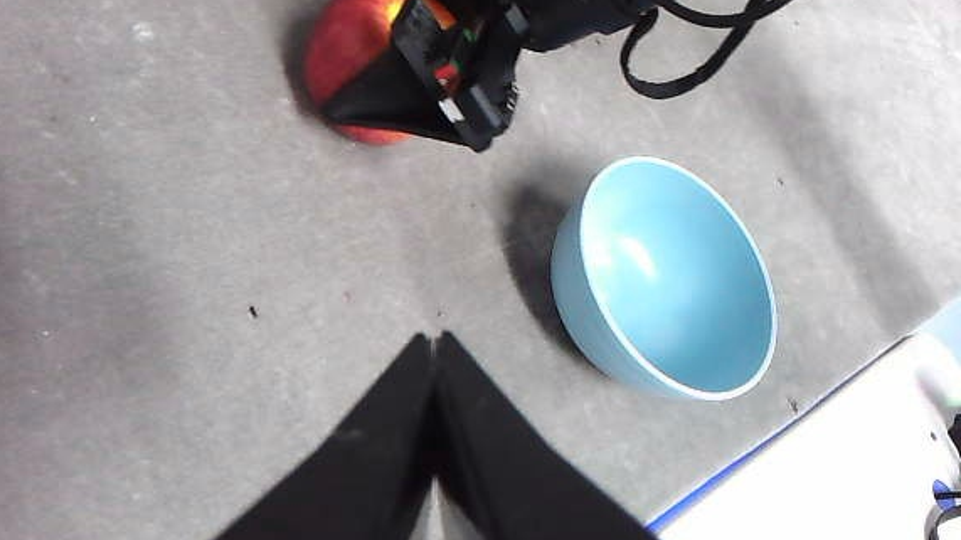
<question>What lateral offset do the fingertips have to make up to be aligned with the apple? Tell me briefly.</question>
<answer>For the apple: 3.8 centimetres left.</answer>
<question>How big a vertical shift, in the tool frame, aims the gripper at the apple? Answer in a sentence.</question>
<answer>Offset is 1.1 centimetres up.</answer>
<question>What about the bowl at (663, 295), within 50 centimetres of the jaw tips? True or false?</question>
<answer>True.</answer>
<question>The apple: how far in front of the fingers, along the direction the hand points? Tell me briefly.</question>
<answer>23.2 centimetres or so.</answer>
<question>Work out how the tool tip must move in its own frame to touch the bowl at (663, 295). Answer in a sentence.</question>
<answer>It's 12.5 centimetres right, 14.2 centimetres down and 26.7 centimetres forward.</answer>
